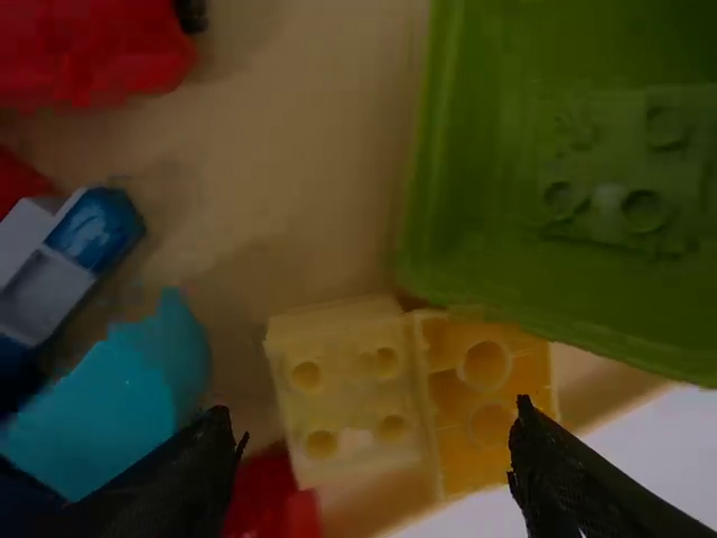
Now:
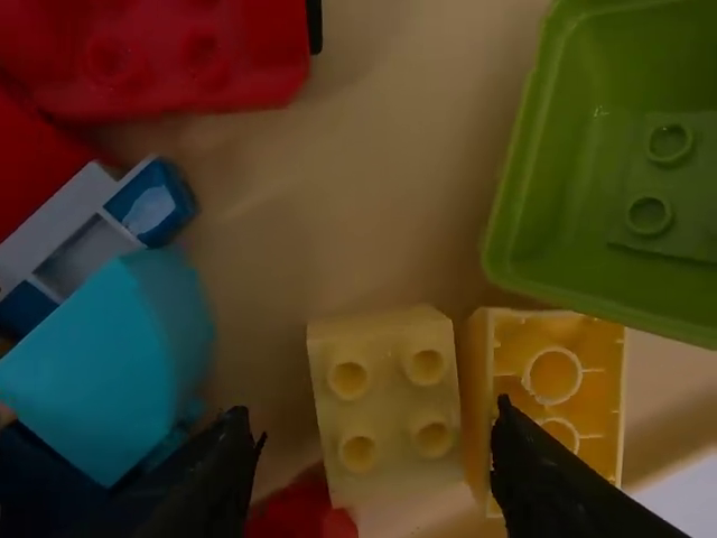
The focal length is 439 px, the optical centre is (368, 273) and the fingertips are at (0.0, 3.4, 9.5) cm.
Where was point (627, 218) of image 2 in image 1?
[542, 203]
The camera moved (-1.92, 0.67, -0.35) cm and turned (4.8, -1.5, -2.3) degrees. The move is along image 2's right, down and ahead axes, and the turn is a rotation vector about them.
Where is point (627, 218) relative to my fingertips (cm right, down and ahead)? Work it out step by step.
Same point in image 1: (542, 203)
Lens distortion: small
Corrected for the turn = (542, 203) rotated by (-4.8, 1.5, 2.3) degrees = (556, 247)
Parallax in x = 556 - 627 = -71 px
Pixels from centre = 556 - 368 = 188 px
Depth = (focal length * move right - pixels from centre * move ahead) / parallax = (439 * (-1.92) - 188 * (-0.35)) / (-71) = (-842.88 - (-65.8)) / (-71) = -777.08 / (-71) = 10.9 cm
Right of the camera = (x - centre x) * depth / focal length = (627 - 368) * 10.9 / 439 = 6.4 cm
Down from the camera = (y - centre y) * depth / focal length = (218 - 273) * 10.9 / 439 = -1.4 cm
Offset = (right, down, depth) - fingertips = (6.4, -1.4, 10.9) - (0.0, 3.4, 9.5) = (6.4, -4.8, 1.4) cm
If I closed now, would that point be between the fingertips? no
